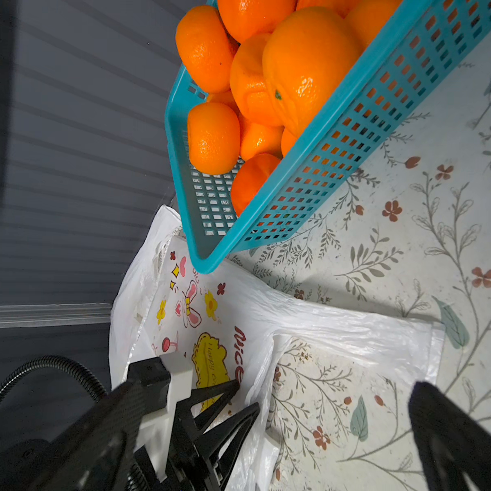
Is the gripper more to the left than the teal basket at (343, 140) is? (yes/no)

Yes.

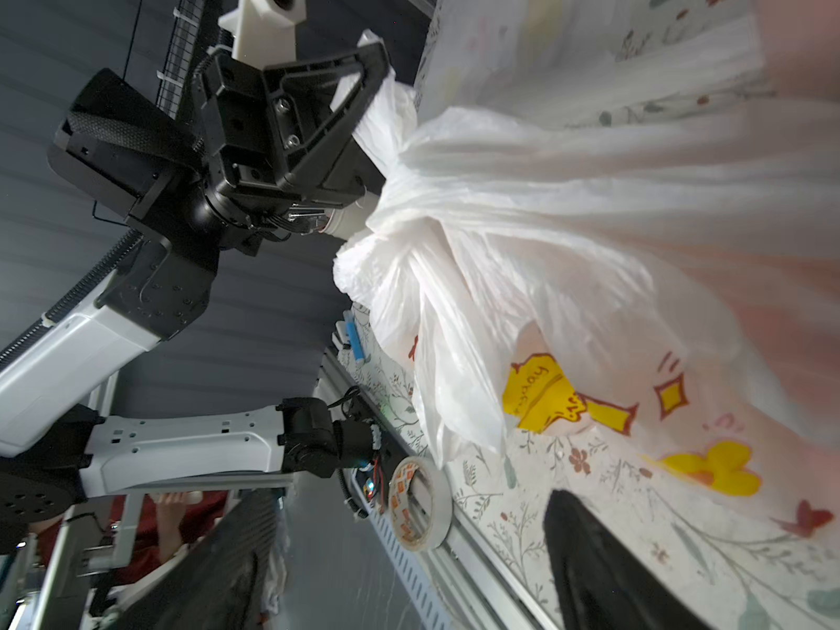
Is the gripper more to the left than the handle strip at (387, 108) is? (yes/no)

No.

